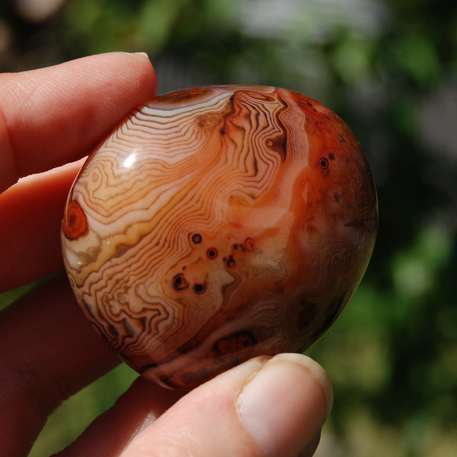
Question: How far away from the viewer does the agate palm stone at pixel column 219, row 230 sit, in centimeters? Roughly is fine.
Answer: Roughly 13 centimeters.

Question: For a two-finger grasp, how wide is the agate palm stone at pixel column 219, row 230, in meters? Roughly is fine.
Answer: That'd be about 0.05 meters.

